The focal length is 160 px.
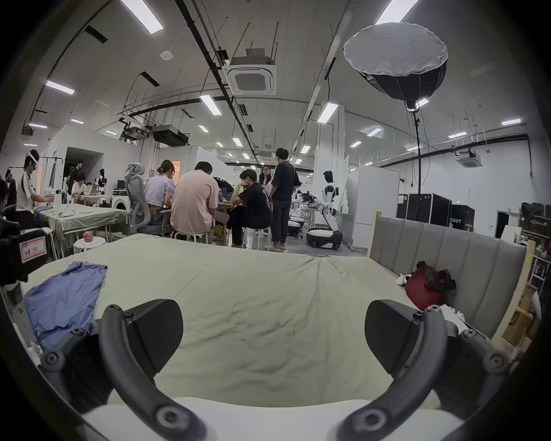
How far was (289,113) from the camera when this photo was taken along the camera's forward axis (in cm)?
585.6

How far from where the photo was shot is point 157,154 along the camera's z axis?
573.8 centimetres

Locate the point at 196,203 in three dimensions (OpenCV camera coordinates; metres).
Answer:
(-0.758, -0.166, 1.438)

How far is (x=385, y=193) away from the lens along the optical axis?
9.356 ft

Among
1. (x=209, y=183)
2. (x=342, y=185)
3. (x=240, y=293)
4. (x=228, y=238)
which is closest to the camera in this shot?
(x=240, y=293)

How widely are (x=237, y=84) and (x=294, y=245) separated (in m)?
3.58

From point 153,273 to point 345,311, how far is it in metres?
0.83

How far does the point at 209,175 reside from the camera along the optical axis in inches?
62.65

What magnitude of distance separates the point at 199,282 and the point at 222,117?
7.25 metres

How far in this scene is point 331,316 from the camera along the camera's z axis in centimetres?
48.6

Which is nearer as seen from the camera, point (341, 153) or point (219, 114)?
point (219, 114)

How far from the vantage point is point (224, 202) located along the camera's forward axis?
2.08 meters

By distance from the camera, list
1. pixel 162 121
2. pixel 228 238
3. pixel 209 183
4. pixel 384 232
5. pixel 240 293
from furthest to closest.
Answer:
1. pixel 162 121
2. pixel 228 238
3. pixel 209 183
4. pixel 384 232
5. pixel 240 293

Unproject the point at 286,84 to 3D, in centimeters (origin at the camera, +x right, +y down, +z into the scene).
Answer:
(37.4, -461.7, 429.2)

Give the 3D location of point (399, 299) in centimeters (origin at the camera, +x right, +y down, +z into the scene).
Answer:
(56.5, 36.1, 54.9)

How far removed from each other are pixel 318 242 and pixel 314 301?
8.438 feet

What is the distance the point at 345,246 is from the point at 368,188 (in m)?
1.34

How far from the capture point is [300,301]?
1.909 ft

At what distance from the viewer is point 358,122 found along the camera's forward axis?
5.54m

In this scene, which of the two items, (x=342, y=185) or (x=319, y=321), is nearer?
(x=319, y=321)

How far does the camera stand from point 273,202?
244.7cm

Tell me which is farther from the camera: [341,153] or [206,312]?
[341,153]

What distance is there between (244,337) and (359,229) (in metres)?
3.23
